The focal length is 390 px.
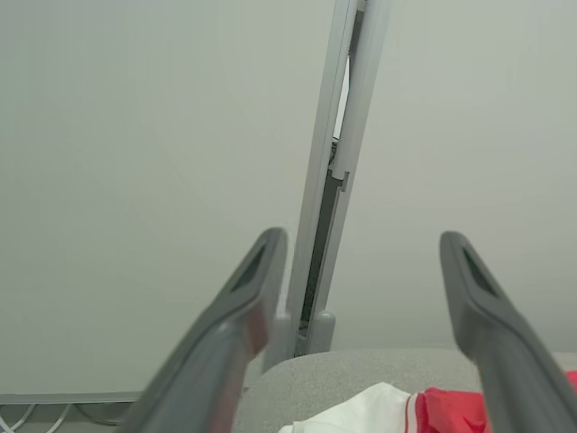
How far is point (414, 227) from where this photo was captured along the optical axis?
2.136 feet

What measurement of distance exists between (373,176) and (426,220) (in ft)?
0.425

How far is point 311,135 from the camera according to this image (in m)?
0.579

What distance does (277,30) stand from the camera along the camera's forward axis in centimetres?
52.8

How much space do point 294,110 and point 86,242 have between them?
345mm

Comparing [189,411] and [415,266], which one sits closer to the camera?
[189,411]

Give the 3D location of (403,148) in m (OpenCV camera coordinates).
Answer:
(0.182, -0.109, 0.599)

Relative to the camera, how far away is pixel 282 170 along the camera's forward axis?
1.950 ft

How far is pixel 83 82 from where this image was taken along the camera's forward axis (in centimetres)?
53.1

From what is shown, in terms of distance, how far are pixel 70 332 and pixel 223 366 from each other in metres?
0.668

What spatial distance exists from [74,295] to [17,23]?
0.361m

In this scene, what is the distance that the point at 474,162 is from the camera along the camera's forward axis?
61.7cm

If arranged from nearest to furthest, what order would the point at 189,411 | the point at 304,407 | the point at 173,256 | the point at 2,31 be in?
the point at 189,411 < the point at 304,407 < the point at 2,31 < the point at 173,256

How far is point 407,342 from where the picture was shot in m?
0.742

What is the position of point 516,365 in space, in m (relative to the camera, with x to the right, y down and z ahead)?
(0.039, 0.026, 0.061)

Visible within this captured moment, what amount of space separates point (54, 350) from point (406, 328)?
58.6 centimetres

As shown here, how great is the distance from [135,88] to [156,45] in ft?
0.197

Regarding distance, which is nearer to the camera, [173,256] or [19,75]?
[19,75]

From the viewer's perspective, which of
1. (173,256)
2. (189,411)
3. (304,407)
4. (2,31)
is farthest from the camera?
(173,256)

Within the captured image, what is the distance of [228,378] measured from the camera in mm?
73

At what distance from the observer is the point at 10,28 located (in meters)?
0.504

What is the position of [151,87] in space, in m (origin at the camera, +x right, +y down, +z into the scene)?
(-0.172, -0.165, 0.539)
